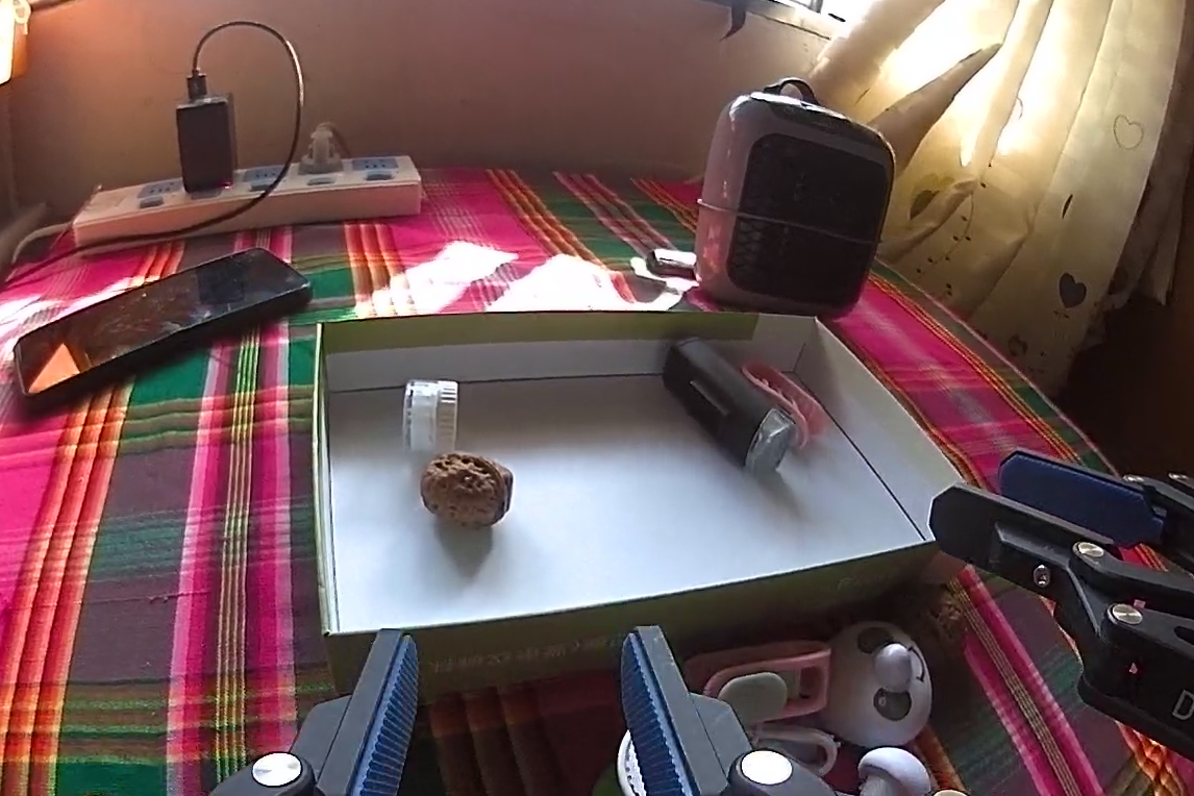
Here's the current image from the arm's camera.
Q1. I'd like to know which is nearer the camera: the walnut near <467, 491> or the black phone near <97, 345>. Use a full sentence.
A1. Of the walnut near <467, 491> and the black phone near <97, 345>, nearest the camera position is the walnut.

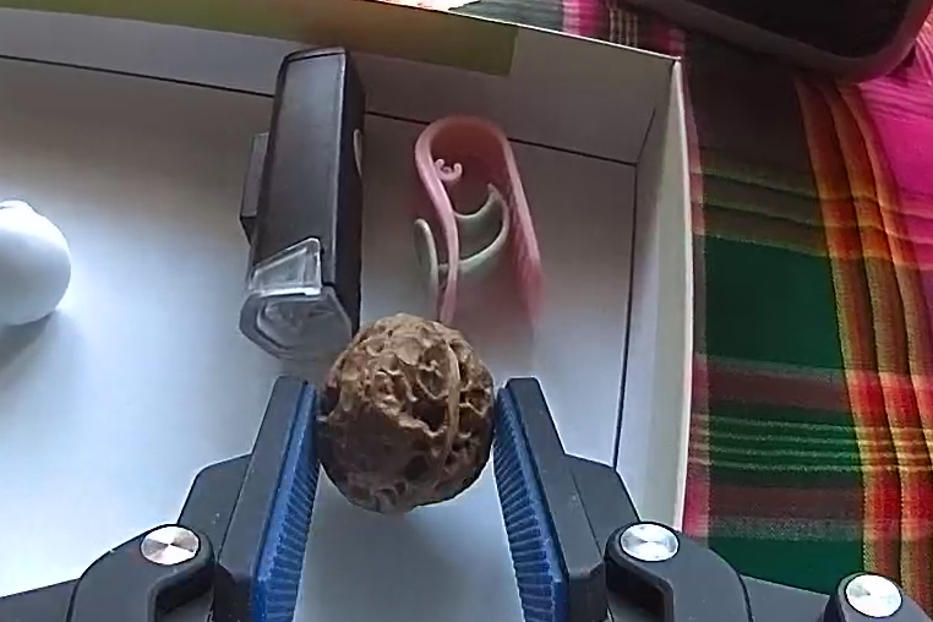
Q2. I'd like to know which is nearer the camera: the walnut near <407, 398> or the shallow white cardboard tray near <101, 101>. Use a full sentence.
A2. Of the walnut near <407, 398> and the shallow white cardboard tray near <101, 101>, nearest the camera position is the walnut.

